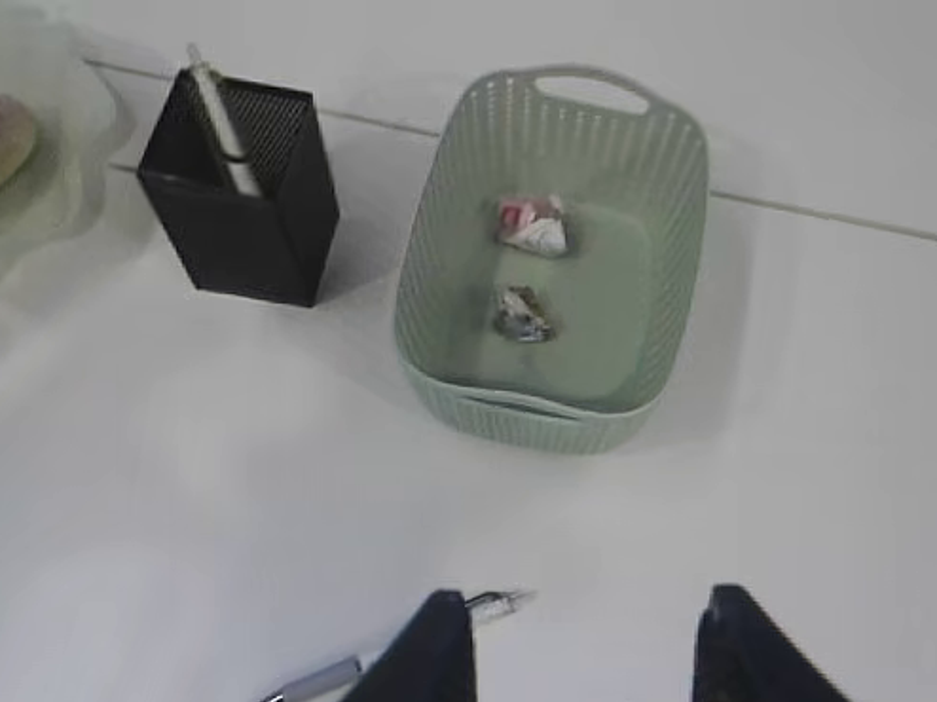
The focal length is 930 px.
What is the forward (approach-axis) distance from the jaw tips to the pen at [492, 606] in millimeters? Roughly is fine. Leave out the unit. -> 320
What is the lateral distance, with direction, from the gripper tips to the pen at [492, 606] in millimeters? Roughly is fine. -> left 43
